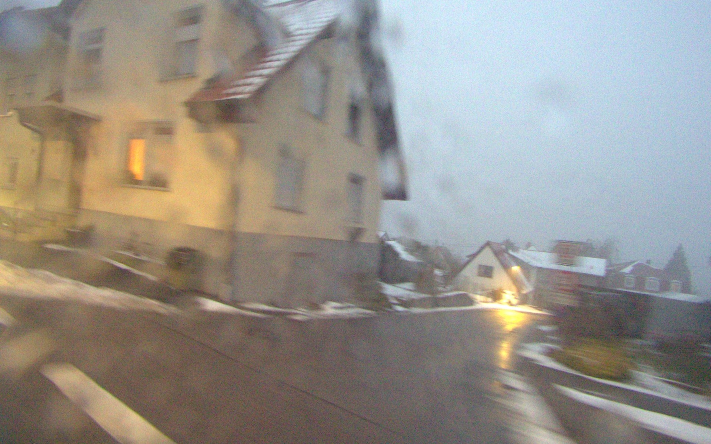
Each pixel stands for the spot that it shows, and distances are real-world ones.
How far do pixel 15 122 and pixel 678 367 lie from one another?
73.1 ft

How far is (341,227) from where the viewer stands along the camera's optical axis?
1302 cm

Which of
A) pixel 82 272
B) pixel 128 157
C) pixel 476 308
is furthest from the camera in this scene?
pixel 476 308

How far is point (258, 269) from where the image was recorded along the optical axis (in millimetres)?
9298

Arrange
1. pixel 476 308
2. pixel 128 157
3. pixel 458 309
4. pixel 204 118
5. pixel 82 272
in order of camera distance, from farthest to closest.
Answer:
pixel 476 308 → pixel 458 309 → pixel 128 157 → pixel 204 118 → pixel 82 272

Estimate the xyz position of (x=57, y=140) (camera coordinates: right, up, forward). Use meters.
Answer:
(-9.27, 2.74, 11.32)

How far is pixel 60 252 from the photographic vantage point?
27.5 ft

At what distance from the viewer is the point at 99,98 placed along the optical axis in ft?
34.7

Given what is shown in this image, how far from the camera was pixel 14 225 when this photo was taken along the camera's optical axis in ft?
33.2

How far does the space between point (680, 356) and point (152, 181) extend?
587 inches

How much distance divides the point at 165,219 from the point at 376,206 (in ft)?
27.9

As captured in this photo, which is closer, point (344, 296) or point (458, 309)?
point (344, 296)

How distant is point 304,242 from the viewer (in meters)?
11.0

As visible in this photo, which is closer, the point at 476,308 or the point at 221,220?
the point at 221,220

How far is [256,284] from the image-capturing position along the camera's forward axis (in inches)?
369

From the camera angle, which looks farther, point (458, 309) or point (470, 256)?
point (470, 256)

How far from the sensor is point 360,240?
14299 mm

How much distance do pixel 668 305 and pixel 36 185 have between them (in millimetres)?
24274

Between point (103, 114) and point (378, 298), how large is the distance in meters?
10.4

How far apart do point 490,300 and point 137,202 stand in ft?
101

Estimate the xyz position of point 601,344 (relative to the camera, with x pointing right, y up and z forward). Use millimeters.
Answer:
(6435, -2855, 9611)

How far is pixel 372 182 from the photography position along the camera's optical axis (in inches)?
584

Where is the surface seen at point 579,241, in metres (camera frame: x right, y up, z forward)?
(6.08, -0.24, 9.99)
